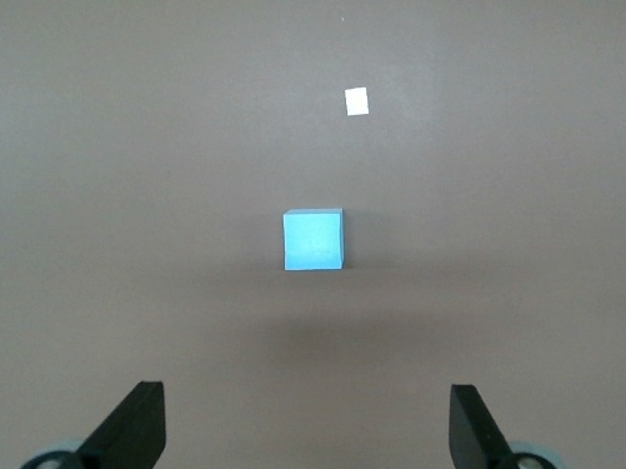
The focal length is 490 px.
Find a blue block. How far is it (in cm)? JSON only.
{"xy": [314, 240], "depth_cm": 51.0}
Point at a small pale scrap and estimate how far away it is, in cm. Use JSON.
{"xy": [357, 100], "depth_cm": 55.4}
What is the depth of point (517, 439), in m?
0.584
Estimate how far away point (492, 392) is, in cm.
58.0
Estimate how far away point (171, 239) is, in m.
0.576
